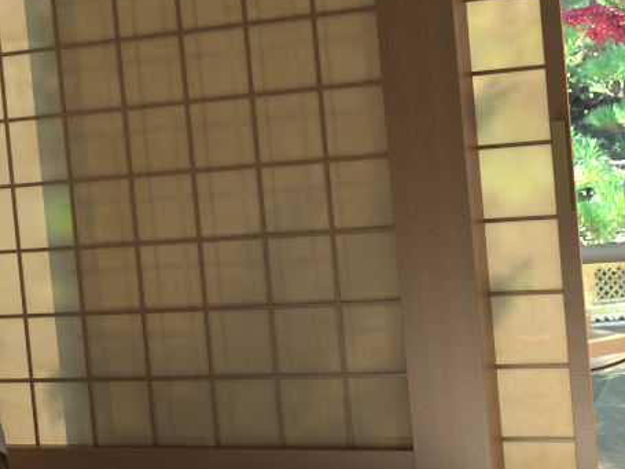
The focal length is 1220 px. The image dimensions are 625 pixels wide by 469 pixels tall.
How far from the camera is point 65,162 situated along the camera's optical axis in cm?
456

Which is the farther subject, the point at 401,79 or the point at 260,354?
the point at 260,354

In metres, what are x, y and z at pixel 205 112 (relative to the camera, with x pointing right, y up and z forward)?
(-0.38, 0.44, 4.34)

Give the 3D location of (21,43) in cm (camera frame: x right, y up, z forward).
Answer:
(-110, 72, 457)

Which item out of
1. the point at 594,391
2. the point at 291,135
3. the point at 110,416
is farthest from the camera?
the point at 594,391

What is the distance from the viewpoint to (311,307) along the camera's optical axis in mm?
4269

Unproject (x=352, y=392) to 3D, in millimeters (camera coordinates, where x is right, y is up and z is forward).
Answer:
(138, -547, 4260)

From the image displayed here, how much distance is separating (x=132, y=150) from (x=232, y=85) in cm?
47

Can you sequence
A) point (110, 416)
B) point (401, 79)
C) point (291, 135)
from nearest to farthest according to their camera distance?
point (401, 79) < point (291, 135) < point (110, 416)

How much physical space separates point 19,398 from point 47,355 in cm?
22

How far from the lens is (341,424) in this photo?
429 cm

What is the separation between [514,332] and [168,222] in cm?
130

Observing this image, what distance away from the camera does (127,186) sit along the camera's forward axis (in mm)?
4480

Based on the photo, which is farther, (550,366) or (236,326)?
(236,326)

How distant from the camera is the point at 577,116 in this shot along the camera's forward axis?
9878 mm

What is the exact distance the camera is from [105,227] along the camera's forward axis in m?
4.53

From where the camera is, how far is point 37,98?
4.57 m

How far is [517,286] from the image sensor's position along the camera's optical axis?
413 centimetres

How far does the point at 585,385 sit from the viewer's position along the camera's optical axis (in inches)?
161

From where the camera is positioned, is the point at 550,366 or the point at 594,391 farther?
the point at 594,391

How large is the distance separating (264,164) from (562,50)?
43.0 inches

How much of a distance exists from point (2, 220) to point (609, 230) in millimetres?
6368

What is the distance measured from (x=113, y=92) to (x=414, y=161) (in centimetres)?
119
